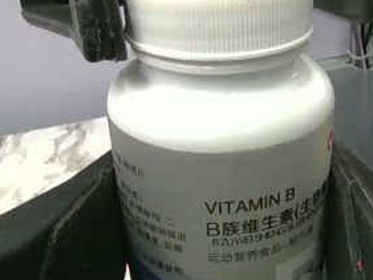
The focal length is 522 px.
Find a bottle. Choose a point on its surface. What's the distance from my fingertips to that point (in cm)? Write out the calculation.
Where the fingertips would meet: at (229, 152), depth ≈ 14.9 cm
Bottle: at (220, 161), depth ≈ 9.5 cm
Forward = object depth - fingertip depth = 9.5 - 14.9 = -5.4 cm
Right of the fingertips ≈ 0.1 cm
Down from the fingertips ≈ -0.5 cm
Straight-line distance = √(forward² + right² + down²) = √((-5.4)² + 0.1² + (-0.5)²) = 5.4 cm
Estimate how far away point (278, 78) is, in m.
0.10
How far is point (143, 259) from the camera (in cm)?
11.2
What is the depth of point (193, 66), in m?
0.09
